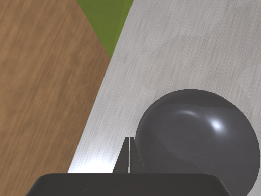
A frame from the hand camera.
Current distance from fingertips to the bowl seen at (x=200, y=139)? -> The separation between the fingertips and the bowl measures 14.4 centimetres.
